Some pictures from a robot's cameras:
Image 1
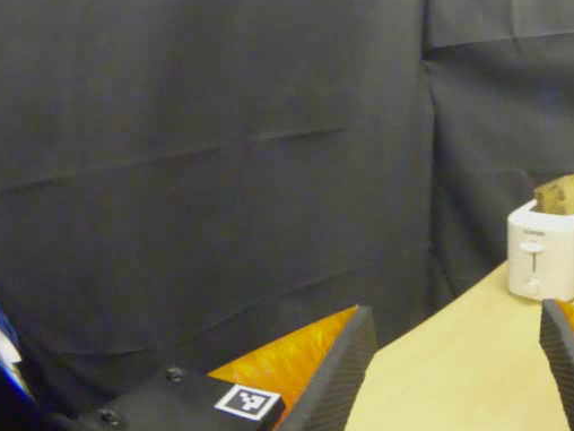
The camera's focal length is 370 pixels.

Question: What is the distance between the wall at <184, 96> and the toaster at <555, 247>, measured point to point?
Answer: About 69.8 centimetres.

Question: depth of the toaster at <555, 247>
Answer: About 43.3 centimetres.

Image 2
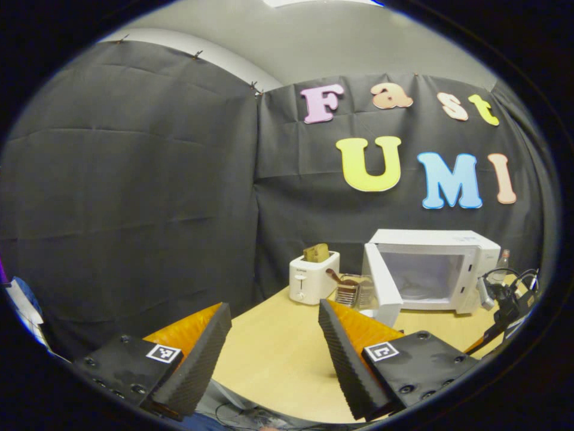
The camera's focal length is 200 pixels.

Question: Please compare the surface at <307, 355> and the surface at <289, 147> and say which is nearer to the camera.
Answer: The surface at <307, 355>.

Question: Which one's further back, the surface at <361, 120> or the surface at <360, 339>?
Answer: The surface at <361, 120>.

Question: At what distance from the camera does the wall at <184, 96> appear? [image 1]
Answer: About 63.1 centimetres.

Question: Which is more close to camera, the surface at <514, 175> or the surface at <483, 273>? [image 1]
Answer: The surface at <514, 175>.

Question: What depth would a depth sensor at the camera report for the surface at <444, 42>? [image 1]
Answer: About 85.4 centimetres.

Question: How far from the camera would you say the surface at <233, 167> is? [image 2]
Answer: About 96.6 centimetres.

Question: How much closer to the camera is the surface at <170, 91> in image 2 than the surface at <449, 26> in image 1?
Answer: 23.4 centimetres.

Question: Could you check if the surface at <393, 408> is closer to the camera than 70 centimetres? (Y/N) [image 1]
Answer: Y.

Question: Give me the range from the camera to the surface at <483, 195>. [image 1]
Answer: About 91.8 centimetres.

